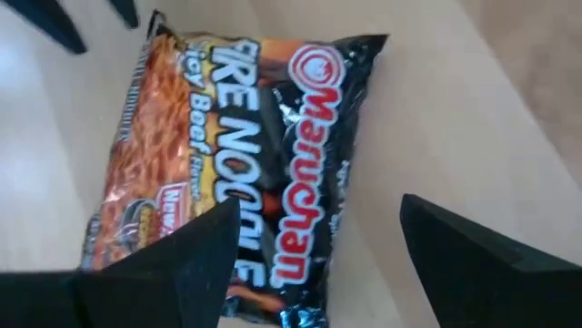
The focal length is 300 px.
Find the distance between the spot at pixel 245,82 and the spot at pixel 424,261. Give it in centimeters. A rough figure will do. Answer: 9 cm
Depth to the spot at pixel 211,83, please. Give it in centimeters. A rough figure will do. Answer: 12 cm
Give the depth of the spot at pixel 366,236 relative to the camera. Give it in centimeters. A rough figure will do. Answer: 14 cm
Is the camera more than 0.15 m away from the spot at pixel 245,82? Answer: nope
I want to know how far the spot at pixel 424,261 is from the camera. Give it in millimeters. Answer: 91 mm
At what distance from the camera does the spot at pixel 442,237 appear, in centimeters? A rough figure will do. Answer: 8 cm
